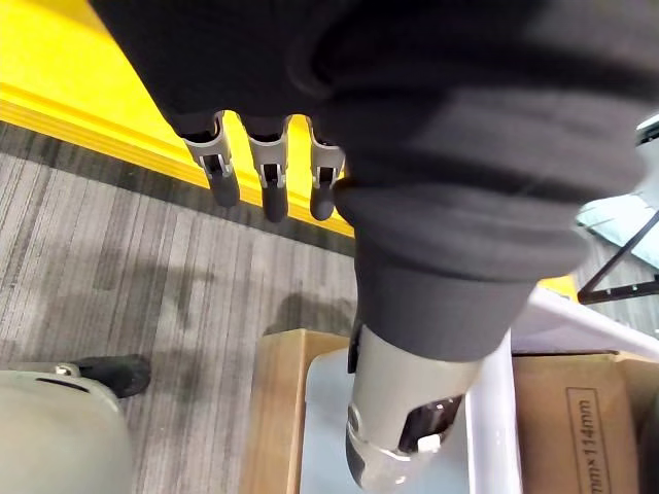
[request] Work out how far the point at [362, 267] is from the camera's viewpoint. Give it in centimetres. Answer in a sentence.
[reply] The point at [362, 267] has a depth from the camera of 6.5 centimeters.
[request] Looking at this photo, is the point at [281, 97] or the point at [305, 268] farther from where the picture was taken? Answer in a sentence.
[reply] Of the point at [281, 97] and the point at [305, 268], the one farther from the camera is the point at [305, 268].
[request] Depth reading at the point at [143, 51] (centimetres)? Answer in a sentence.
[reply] Along the camera's viewing axis, the point at [143, 51] is 6.5 centimeters out.
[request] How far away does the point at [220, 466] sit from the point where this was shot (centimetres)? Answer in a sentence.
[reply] Looking through the camera, the point at [220, 466] is about 53.0 centimeters away.
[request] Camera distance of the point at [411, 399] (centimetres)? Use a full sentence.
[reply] The camera's distance to the point at [411, 399] comes out to 6.7 centimeters.
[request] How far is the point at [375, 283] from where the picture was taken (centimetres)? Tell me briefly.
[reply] The point at [375, 283] is at a depth of 6.2 centimeters.
